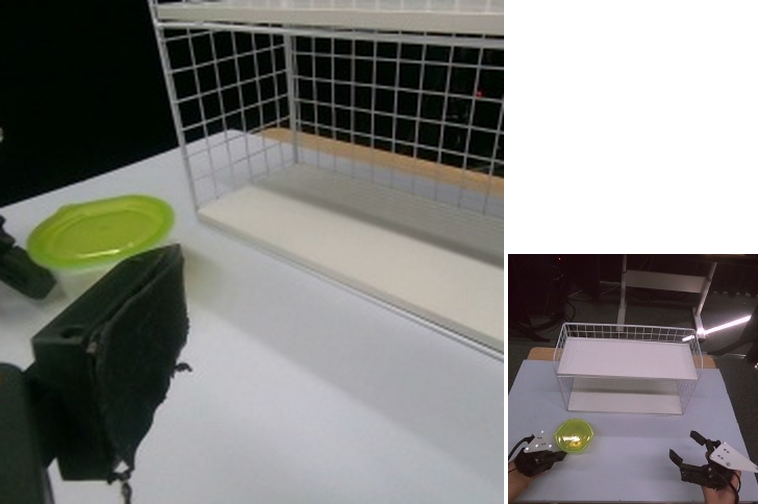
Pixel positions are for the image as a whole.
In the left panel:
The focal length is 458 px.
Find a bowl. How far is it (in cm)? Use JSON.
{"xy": [99, 230], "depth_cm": 35.5}
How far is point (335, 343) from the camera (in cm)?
31.5
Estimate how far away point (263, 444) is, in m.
0.251
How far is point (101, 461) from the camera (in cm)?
6.8
